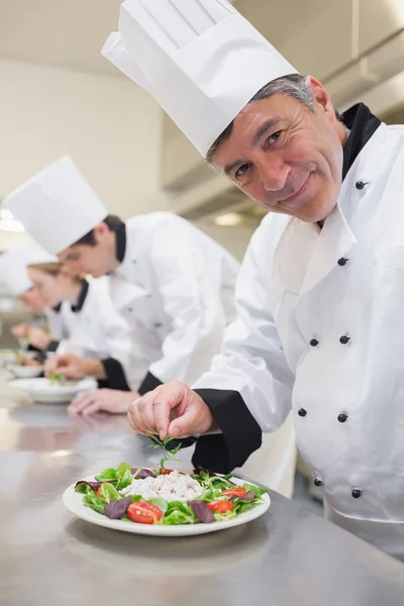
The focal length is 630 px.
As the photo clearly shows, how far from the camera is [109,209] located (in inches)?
194

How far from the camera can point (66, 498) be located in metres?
0.78

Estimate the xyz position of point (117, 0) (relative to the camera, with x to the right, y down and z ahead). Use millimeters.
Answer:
(-484, -1736, 3627)

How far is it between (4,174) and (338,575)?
14.6 ft

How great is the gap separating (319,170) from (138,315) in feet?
4.16

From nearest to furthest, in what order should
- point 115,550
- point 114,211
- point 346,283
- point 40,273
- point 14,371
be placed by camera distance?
point 115,550
point 346,283
point 14,371
point 40,273
point 114,211

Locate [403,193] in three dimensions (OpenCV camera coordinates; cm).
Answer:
(33, -18, 103)

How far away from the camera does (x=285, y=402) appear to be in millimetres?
1221

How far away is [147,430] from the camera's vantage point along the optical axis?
99 cm

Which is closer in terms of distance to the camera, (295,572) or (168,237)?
(295,572)

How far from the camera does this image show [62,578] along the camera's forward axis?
612mm

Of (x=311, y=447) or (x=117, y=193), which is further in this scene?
(x=117, y=193)

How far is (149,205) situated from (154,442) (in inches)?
150

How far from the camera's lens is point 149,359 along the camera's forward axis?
7.63 ft

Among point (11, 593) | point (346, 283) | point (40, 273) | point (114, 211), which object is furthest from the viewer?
point (114, 211)

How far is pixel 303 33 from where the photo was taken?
8.99ft

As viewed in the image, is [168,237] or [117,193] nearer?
[168,237]

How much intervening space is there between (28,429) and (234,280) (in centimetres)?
113

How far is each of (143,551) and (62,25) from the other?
4025 millimetres

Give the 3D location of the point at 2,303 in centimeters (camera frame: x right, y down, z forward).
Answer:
(-177, 0, 562)

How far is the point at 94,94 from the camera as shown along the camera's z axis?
193 inches

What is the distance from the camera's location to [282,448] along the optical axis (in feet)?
6.57

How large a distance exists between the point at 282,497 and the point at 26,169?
4.22 meters
